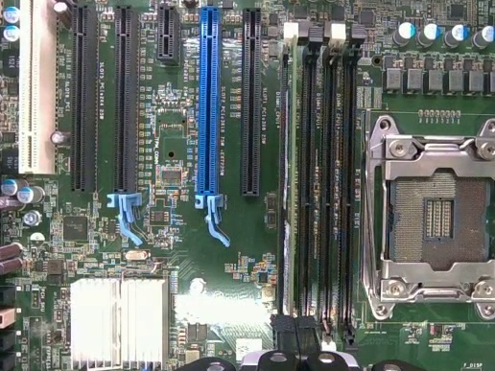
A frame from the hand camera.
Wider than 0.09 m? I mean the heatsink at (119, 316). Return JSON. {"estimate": false}
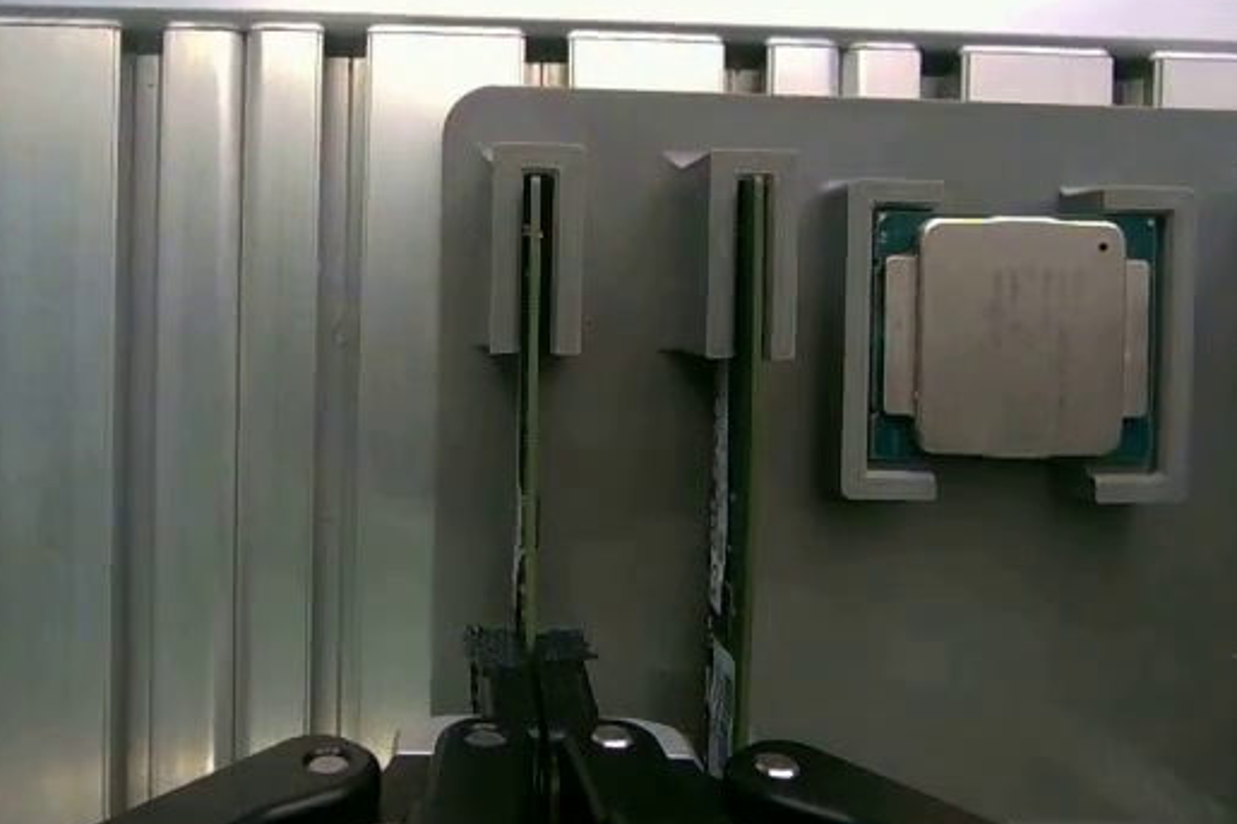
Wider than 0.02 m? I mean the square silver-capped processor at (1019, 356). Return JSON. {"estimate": true}
